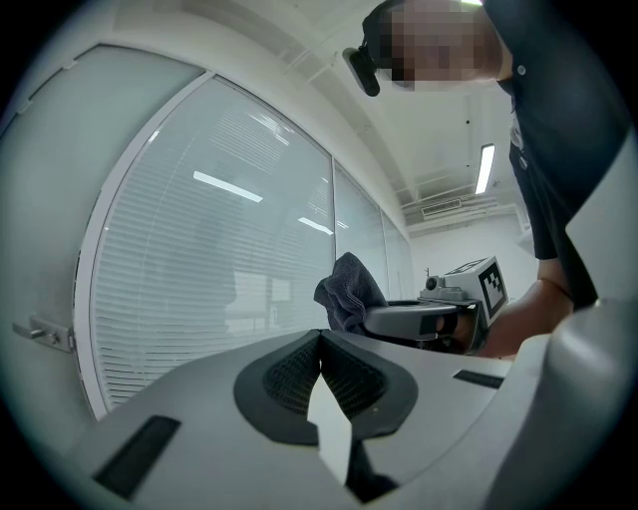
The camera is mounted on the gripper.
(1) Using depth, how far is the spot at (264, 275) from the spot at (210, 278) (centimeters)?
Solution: approx. 21.1 cm
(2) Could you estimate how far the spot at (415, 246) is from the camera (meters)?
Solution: approx. 3.244 m
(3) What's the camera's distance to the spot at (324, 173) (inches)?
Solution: approx. 41.3 in
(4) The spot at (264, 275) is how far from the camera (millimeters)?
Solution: approx. 601 mm
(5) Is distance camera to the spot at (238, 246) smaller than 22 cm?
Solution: nope
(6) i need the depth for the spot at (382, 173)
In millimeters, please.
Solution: approx. 2422 mm
